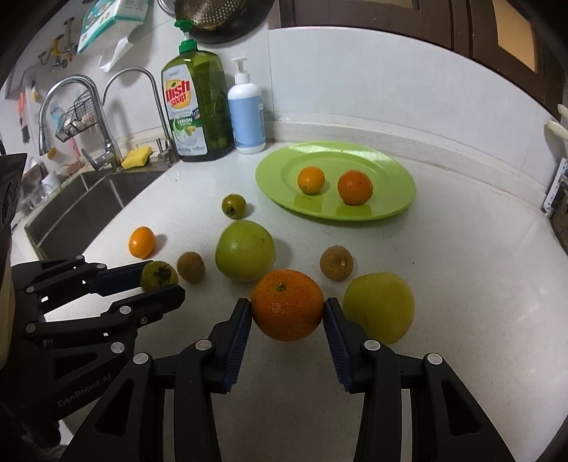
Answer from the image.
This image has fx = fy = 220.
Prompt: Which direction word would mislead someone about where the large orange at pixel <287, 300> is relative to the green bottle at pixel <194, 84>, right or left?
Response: left

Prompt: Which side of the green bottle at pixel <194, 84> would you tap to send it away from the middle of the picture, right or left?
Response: right

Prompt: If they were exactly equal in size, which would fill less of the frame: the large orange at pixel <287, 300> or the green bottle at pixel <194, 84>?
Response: the green bottle

